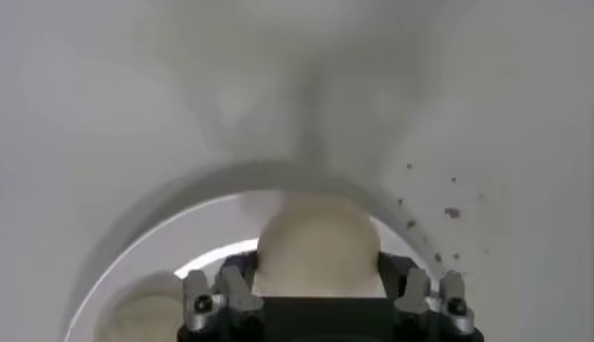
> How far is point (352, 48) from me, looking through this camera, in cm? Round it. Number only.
33
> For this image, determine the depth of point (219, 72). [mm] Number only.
311
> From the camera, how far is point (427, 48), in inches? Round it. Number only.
13
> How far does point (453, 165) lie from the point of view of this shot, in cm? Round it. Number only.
34
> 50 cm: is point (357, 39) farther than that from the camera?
no
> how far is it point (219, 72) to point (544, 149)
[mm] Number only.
303
